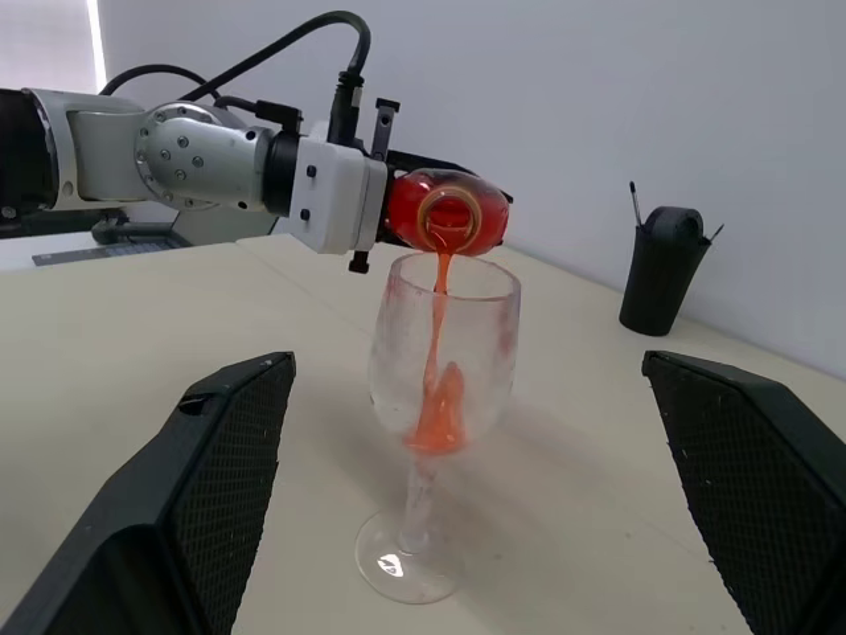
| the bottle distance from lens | 9.7 inches |
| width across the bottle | 1.5 inches |
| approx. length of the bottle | 2.3 inches |
